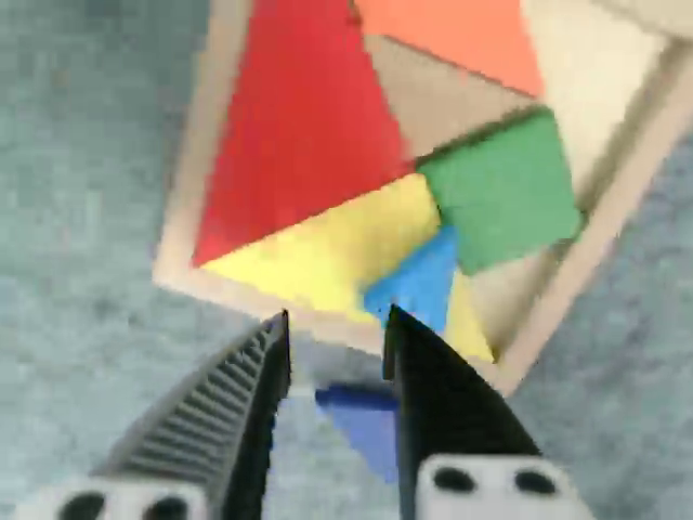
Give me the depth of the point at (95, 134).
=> Looks like 5.3 inches.
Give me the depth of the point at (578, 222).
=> Looks like 5.4 inches.
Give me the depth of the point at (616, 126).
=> Looks like 5.3 inches.
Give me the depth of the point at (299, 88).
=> Looks like 4.8 inches.
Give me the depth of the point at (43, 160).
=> Looks like 5.4 inches.
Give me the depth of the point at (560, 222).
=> Looks like 5.3 inches.
